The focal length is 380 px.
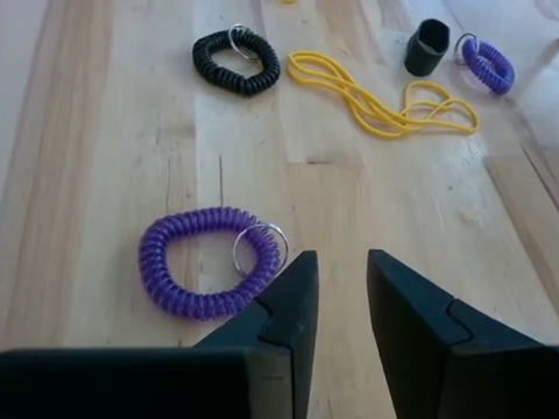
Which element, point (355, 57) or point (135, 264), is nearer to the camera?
point (135, 264)

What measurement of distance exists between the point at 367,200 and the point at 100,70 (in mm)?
155

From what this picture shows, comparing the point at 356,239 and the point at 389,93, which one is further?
the point at 389,93

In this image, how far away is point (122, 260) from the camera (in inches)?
6.21

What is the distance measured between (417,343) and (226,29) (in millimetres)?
235

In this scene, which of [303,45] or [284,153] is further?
[303,45]

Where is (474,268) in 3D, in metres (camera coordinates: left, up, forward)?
(-0.105, -0.032, 0.195)

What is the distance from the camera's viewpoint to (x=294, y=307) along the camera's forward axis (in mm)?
71

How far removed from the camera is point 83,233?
0.159 metres

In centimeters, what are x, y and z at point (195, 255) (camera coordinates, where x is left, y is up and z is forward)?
(3.5, -1.9, 16.3)

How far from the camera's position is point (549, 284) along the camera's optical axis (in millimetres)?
201

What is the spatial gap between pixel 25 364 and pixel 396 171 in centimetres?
20.3

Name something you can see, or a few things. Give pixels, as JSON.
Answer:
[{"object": "black cuff", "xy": [427, 48]}, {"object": "black coil band", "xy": [236, 63]}, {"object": "purple coil band", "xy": [203, 264]}]

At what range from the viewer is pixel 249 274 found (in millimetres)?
162

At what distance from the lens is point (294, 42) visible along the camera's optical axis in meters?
0.257

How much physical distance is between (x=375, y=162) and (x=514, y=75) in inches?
6.84

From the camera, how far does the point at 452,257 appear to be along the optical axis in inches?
7.67

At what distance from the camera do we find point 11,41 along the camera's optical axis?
0.201 m
